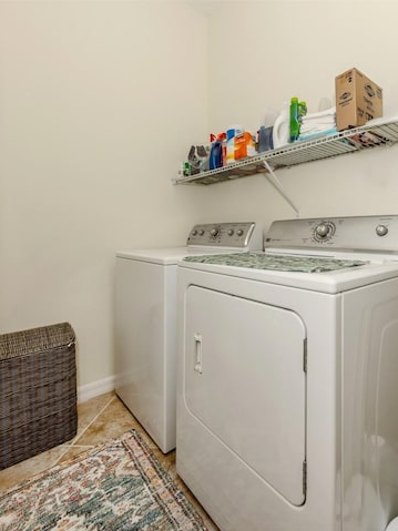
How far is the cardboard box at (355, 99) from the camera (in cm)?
120.4
